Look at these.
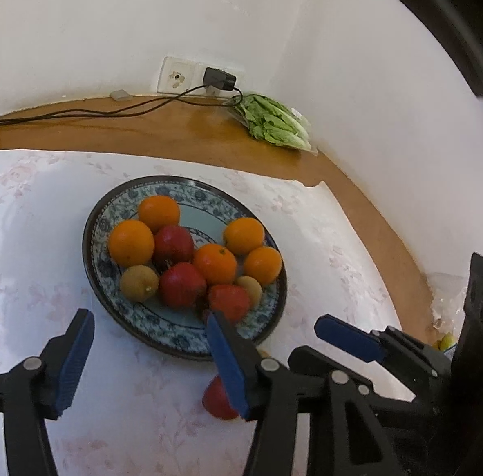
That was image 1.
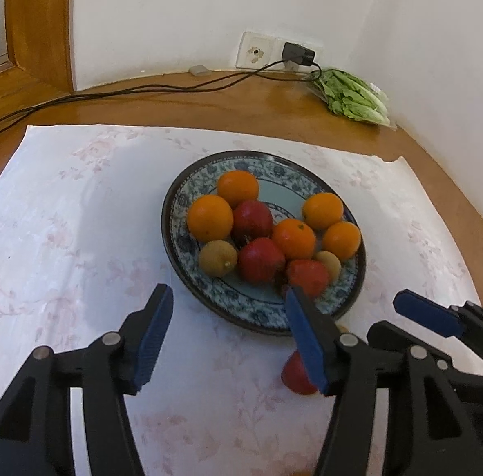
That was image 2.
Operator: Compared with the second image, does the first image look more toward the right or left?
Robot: Right.
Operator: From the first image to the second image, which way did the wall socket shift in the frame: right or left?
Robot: Right.
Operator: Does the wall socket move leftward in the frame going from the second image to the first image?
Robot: Yes.
